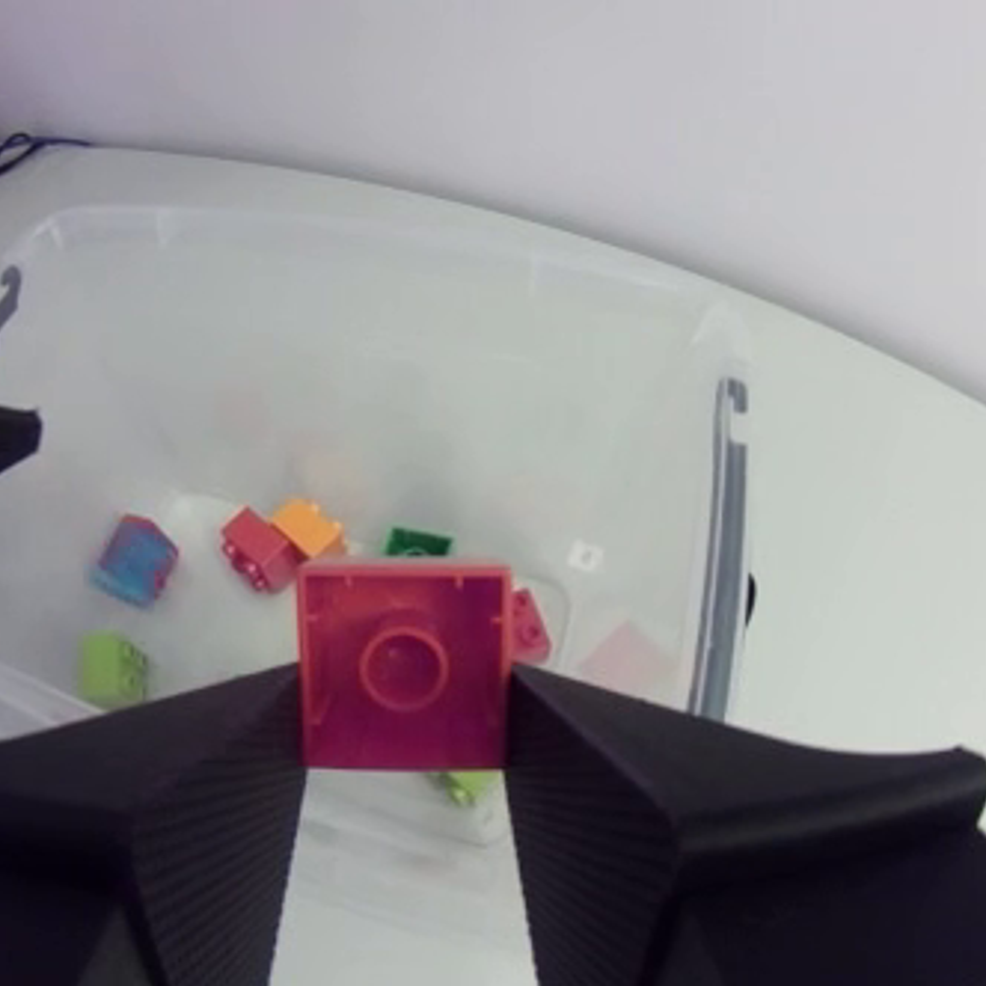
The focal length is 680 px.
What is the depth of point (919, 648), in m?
0.296
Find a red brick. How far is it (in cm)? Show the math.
Pixel: (402, 669)
Edges: (301, 665), (512, 665)
Size in the image = 512 - 301 = 211 px
Real size ≈ 3.1 cm
Depth = focal length * real size / size in the image = 680 * 3.1 / 211 = 10.0 cm
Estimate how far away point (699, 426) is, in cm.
19.3
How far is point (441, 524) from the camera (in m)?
0.324
